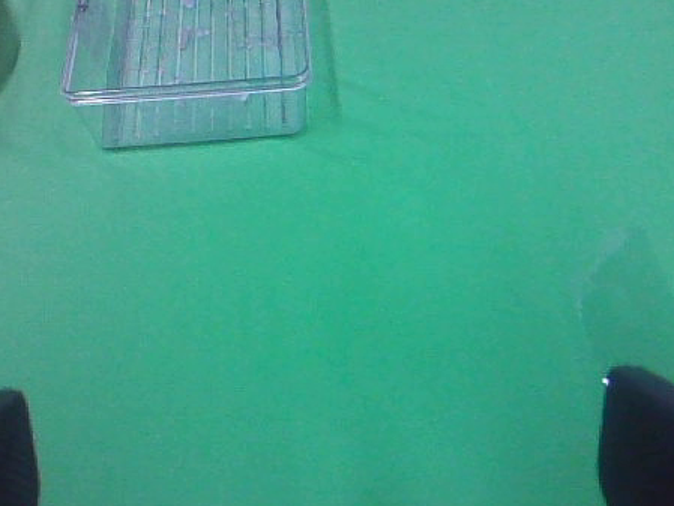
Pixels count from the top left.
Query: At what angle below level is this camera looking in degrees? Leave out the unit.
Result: 57
